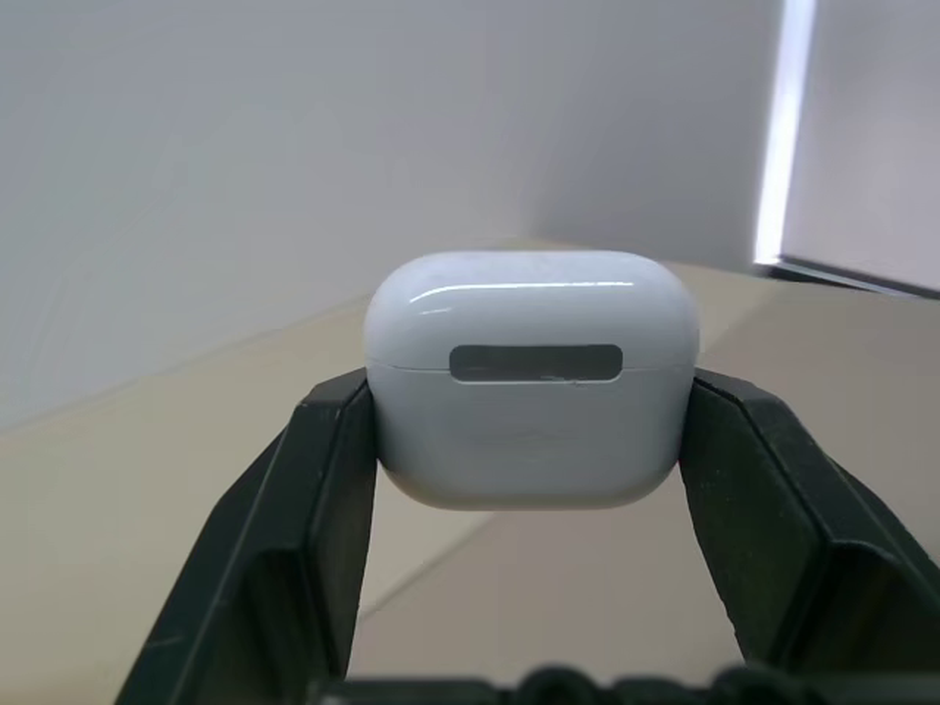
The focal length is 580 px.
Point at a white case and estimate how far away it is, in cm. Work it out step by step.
Pixel: (530, 373)
Edge pixels: (369, 379), (691, 379)
Apparent span = 691 - 369 = 322 px
True span ≈ 4.8 cm
Distance from the camera = focal length × true span / apparent span = 580 × 4.8 / 322 = 8.6 cm
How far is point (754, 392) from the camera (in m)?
0.08
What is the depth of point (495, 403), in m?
0.08
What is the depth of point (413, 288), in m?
0.08
